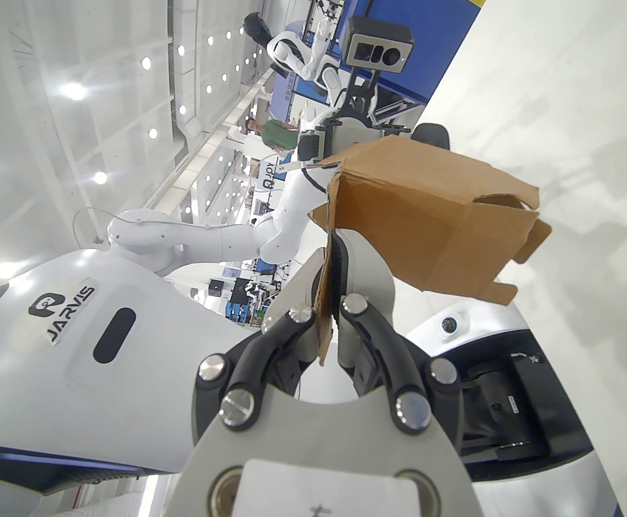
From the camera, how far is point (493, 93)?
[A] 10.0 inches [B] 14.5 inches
B
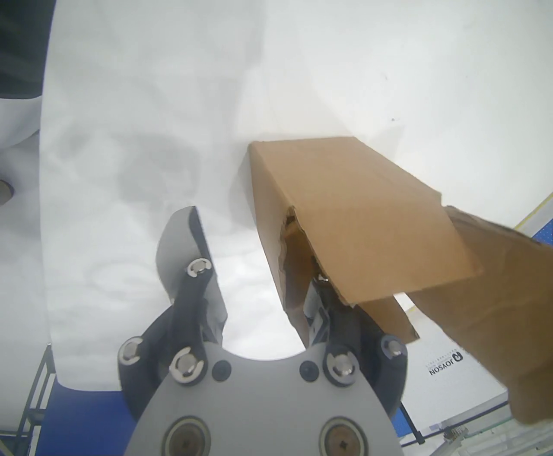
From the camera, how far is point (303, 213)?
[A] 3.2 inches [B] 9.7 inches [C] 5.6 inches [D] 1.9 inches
A
